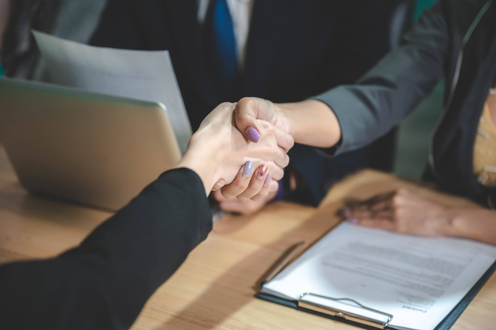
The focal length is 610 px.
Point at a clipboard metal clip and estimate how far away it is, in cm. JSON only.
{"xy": [344, 313], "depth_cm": 76.1}
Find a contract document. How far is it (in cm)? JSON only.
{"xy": [117, 76], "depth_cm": 94.2}
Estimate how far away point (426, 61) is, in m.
1.082
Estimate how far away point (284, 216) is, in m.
1.016
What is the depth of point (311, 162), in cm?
107.1
